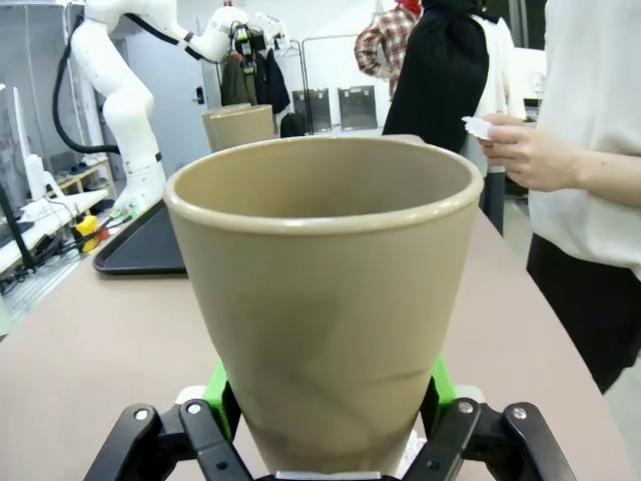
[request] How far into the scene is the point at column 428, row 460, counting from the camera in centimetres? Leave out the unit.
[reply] 7.5
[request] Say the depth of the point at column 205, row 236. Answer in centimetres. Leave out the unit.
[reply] 6.6
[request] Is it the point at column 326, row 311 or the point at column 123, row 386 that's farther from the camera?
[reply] point at column 123, row 386
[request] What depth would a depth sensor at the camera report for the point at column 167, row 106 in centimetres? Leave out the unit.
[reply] 407.4
